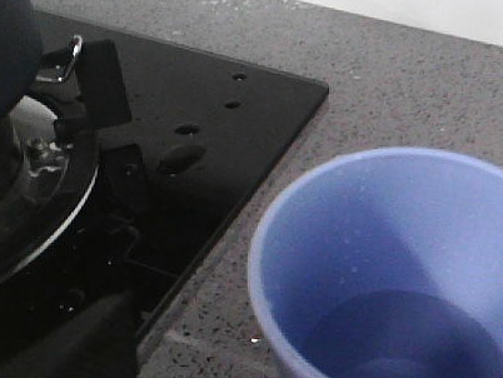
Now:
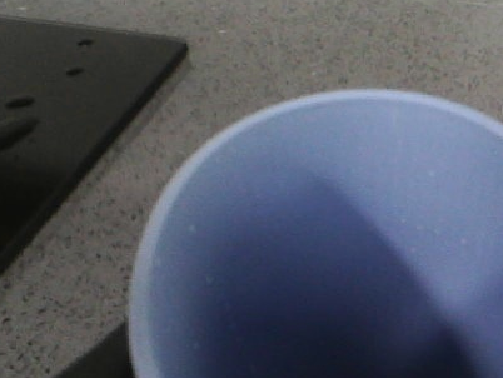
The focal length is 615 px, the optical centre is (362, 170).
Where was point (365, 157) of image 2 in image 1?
moved
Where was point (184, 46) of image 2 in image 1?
[326, 91]
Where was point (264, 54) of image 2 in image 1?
[396, 104]
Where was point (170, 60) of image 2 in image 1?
[315, 103]
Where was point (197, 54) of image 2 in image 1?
[335, 98]
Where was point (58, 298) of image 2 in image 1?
[229, 321]
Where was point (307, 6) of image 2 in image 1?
[434, 60]
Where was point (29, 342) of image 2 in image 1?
[207, 359]
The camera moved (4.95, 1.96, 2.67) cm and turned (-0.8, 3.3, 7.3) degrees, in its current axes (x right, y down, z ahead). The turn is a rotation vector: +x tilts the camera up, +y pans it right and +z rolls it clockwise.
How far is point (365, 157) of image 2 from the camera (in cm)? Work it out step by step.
Match in image 1: it moved, so can't triangulate
Estimated depth ~ 11.6 cm
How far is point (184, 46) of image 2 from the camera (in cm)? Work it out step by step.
Match in image 1: (326, 91)
Lens distortion: small
With the camera's turn undone = (326, 91) rotated by (0.8, -3.3, -7.3) degrees = (280, 89)
Shift in x = 280 - 184 = 96 px
Pixels from centre = 280 - 362 = -82 px
Depth = (focal length * move right - pixels from centre * move ahead) / shift = (615 * 4.95 - (-82) * 2.67) / 96 = (3044.25 - (-218.94)) / 96 = 3263.19 / 96 = 34.0 cm
